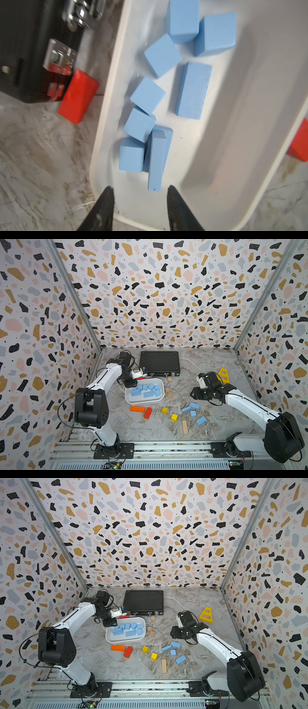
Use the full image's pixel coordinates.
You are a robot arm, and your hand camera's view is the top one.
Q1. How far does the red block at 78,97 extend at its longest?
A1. 62 mm

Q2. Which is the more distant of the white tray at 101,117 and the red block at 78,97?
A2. The red block

